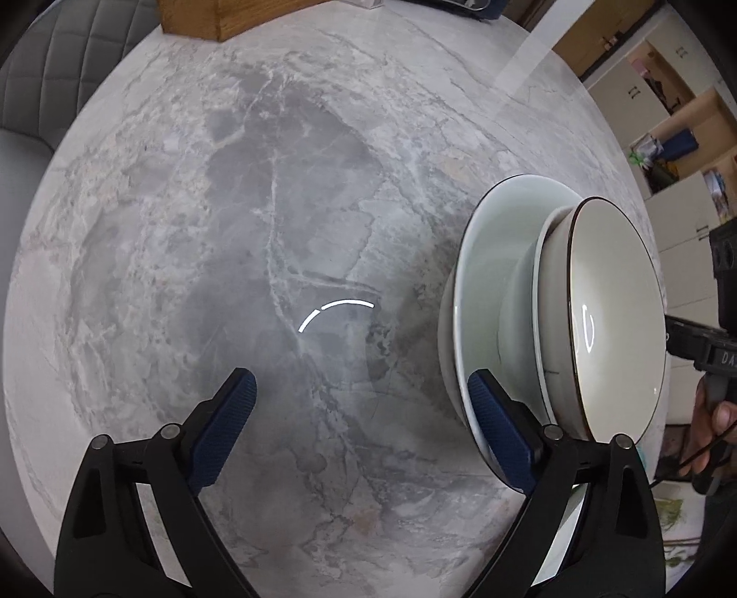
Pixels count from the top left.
Q1. Estimate the distance between the camera and point (119,313).
[A] 3.9cm [B] 11.1cm [C] 6.5cm
A1. [B]

Q2. Say whether the marble table at (276,207) is located less than 20cm from the camera that shot this.
[A] Yes [B] No
A2. [A]

Q3. By how much does the camera's distance to the pale green plate at (493,257) exceed its distance to point (550,274)?
[A] 11.1cm [B] 3.2cm [C] 7.3cm [D] 4.8cm
A3. [D]

Q4. Depth check: which is nearer the camera, point (361,428) or point (417,193)?
[A] point (361,428) [B] point (417,193)
A4. [A]

